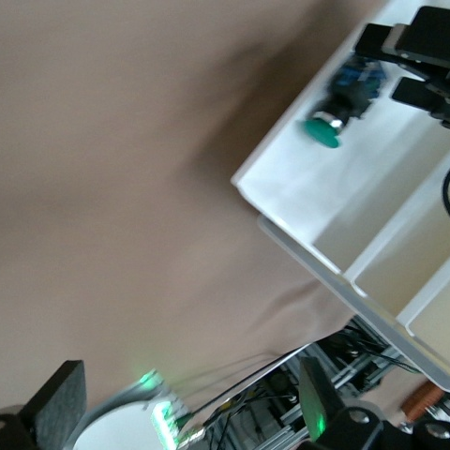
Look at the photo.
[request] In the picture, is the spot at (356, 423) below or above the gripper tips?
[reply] Below.
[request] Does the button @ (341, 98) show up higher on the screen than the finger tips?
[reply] Yes.
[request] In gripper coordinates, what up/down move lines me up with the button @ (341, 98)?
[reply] Up 167 mm.
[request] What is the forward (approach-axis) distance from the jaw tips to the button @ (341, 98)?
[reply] 186 mm.
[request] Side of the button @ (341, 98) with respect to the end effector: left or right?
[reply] Right.
